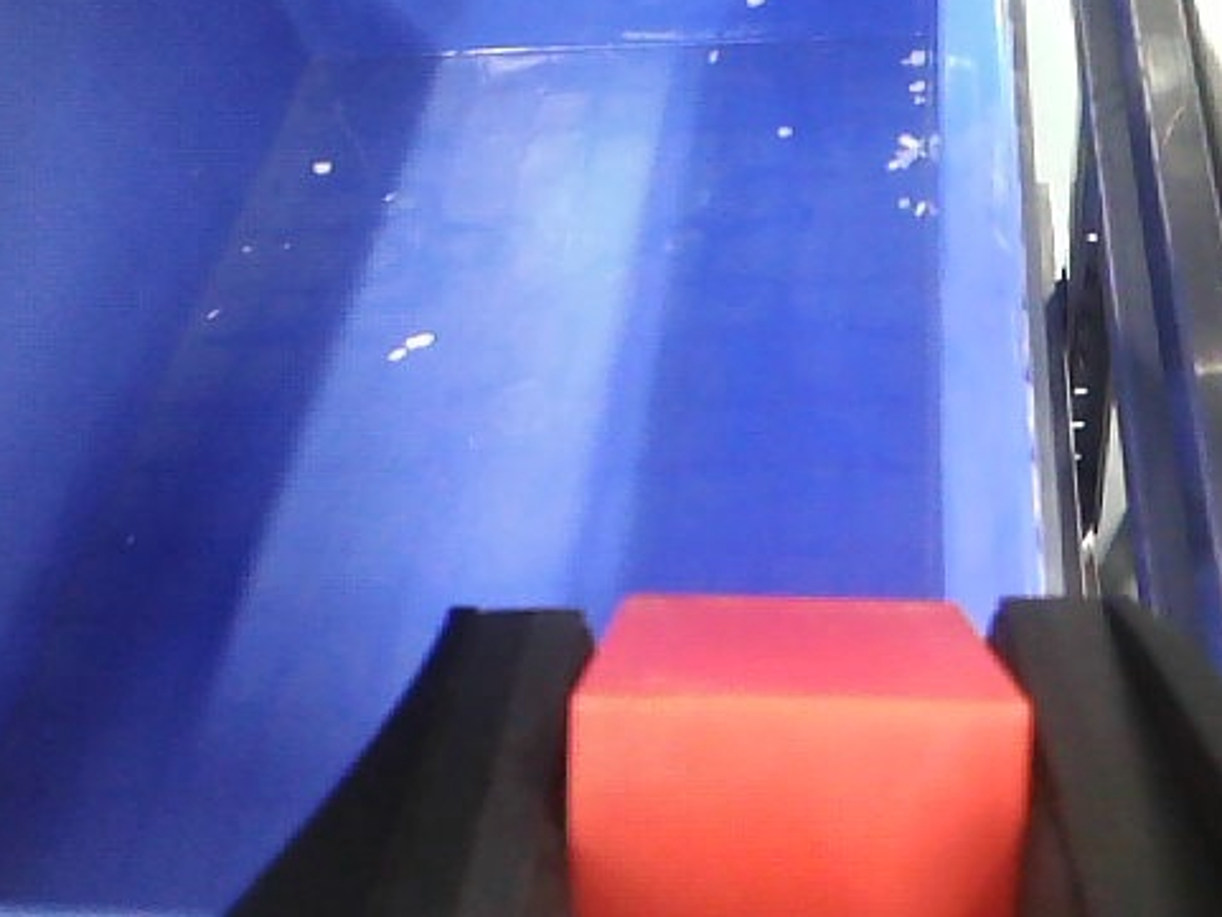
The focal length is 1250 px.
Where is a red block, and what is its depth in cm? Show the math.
Position in the image: (801, 796)
Opposite edges: (570, 798), (1027, 798)
Span in the image = 1027 - 570 = 457 px
True span: about 3.1 cm
Distance from the camera = focal length * true span / span in the image = 1250 * 3.1 / 457 = 8.5 cm
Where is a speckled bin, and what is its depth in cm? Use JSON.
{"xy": [979, 288], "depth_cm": 28.2}
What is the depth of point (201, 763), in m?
0.408
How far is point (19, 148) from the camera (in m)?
0.425
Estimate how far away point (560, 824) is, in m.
0.084
